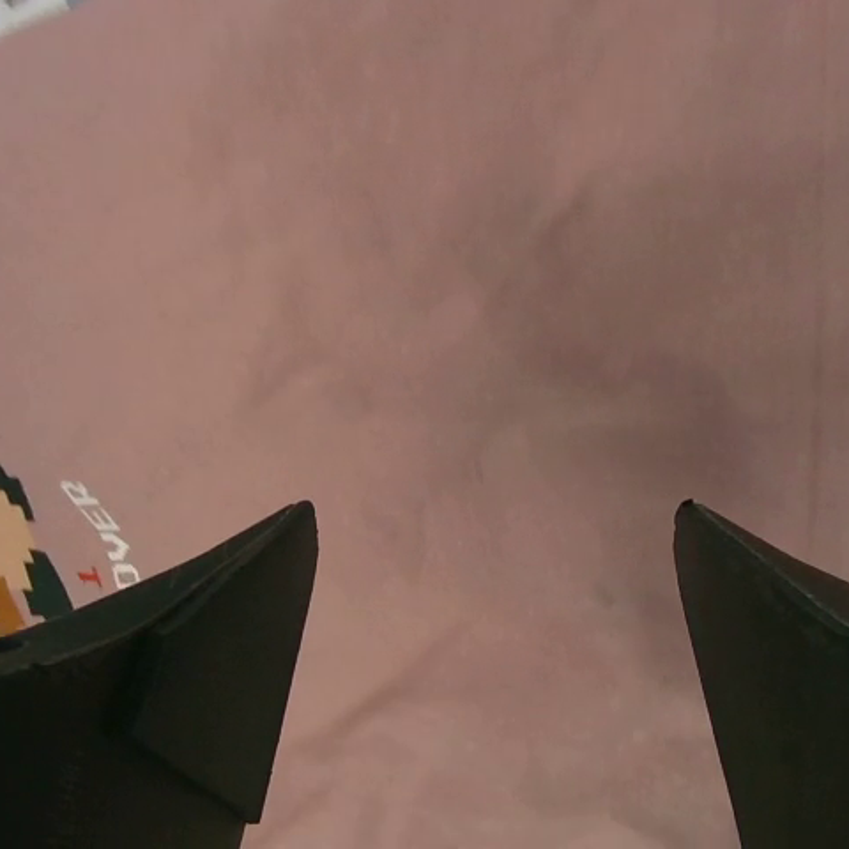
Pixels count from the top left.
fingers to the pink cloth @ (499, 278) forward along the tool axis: 3.3 inches
